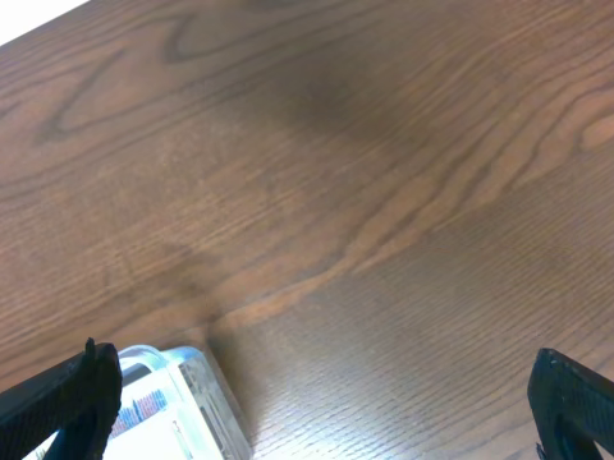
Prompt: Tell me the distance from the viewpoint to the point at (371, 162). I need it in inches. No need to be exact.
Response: The depth at the point at (371, 162) is 14 in.

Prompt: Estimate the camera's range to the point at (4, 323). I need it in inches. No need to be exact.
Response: The distance from the camera to the point at (4, 323) is 14 in.

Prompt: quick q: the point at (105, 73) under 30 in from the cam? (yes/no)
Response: Yes

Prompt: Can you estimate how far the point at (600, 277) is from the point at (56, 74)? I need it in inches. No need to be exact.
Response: The point at (600, 277) lies at a distance from the point at (56, 74) of about 20 in.

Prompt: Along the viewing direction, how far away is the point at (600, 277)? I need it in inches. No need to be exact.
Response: Along the camera's viewing axis, the point at (600, 277) is 13 in out.

